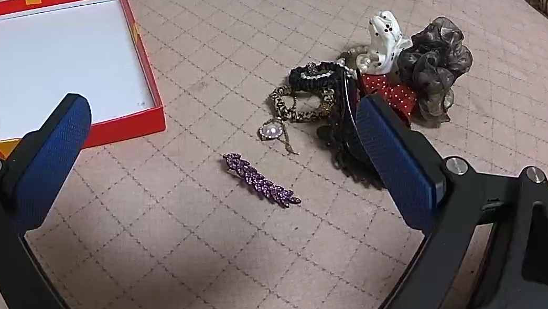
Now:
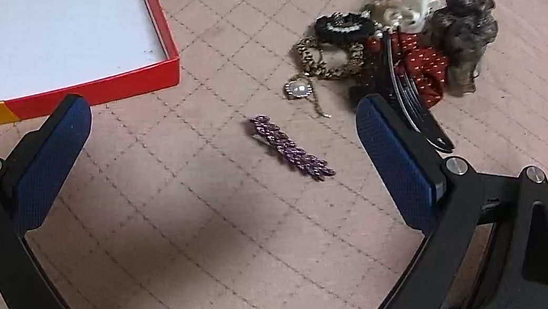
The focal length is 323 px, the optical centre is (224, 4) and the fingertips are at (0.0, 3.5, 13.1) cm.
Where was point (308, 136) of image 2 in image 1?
[277, 171]
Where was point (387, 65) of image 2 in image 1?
[347, 108]
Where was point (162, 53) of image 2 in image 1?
[152, 104]
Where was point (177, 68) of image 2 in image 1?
[163, 114]
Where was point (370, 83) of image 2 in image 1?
[340, 122]
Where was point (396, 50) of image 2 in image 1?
[364, 92]
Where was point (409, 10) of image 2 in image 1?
[376, 53]
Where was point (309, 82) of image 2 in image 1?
[281, 125]
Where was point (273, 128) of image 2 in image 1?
[243, 163]
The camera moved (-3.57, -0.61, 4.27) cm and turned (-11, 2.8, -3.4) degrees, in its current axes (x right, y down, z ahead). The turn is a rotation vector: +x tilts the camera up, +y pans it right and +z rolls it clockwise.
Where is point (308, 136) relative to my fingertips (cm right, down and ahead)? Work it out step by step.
Match in image 1: (277, 171)
Lens distortion: significant, but it mostly cancels in the depth
Without the rotation = (277, 171) rotated by (11, -2.8, 3.4) degrees = (250, 100)
Parallax in x = 250 - 308 = -58 px
Pixels from centre = 250 - 224 = 26 px
Depth = (focal length * move right - pixels from centre * move ahead) / parallax = (323 * (-3.57) - 26 * 4.27) / (-58) = (-1153.11 - 111.02) / (-58) = -1264.13 / (-58) = 21.8 cm
Right of the camera ~ 6.1 cm
Down from the camera ~ 9.7 cm
Offset = (right, down, depth) - fingertips = (6.1, 9.7, 21.8) - (0.0, 3.5, 13.1) = (6.1, 6.2, 8.7) cm
Between the fingers? no
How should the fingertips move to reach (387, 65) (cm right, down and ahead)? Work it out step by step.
Match in image 1: (347, 108)
Lens distortion: too large to triangulate
Depth by eye ~ 21.6 cm
Right of the camera ~ 12.1 cm
Down from the camera ~ 4.6 cm
Offset = (right, down, depth) - fingertips = (12.1, 4.6, 21.6) - (0.0, 3.5, 13.1) = (12.1, 1.1, 8.5) cm
Between the fingers? no
